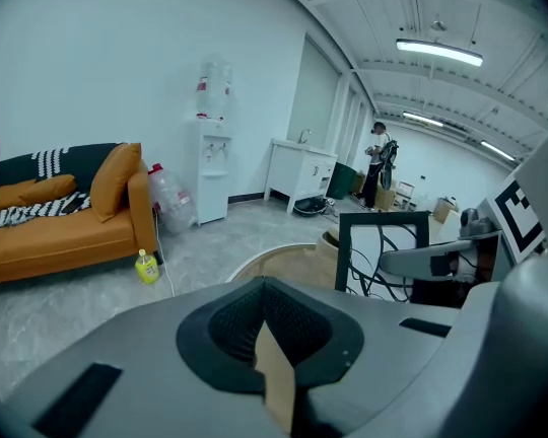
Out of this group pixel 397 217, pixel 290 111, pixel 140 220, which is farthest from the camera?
pixel 290 111

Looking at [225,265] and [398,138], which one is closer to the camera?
[225,265]

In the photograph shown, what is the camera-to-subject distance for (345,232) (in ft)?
0.659

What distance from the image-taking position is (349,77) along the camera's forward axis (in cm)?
235.3

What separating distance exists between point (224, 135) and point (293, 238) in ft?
3.520

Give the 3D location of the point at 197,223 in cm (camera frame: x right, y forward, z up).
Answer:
(-66.1, 123.7, -4.8)

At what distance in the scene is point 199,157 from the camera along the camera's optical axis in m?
0.987

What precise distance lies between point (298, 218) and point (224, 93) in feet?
4.866

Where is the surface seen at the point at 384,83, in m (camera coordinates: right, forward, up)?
(2.848, 2.538, 3.268)

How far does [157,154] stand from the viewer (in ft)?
3.166

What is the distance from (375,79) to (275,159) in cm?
366.0

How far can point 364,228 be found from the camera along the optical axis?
18.8 centimetres

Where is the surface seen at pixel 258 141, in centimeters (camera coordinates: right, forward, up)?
(-17.4, 162.9, 89.7)

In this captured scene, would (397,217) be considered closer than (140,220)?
Yes

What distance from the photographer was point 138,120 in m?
0.733

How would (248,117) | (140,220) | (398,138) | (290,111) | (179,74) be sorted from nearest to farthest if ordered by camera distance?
(140,220)
(179,74)
(248,117)
(290,111)
(398,138)

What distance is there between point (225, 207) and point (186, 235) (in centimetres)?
45.0

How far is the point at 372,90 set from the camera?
308.0 cm

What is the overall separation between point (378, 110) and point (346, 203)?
4.151 meters

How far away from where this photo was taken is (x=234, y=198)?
1.795m

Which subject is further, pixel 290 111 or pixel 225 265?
pixel 290 111

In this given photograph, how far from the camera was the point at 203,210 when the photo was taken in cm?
120.9

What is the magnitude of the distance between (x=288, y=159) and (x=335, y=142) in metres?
2.005
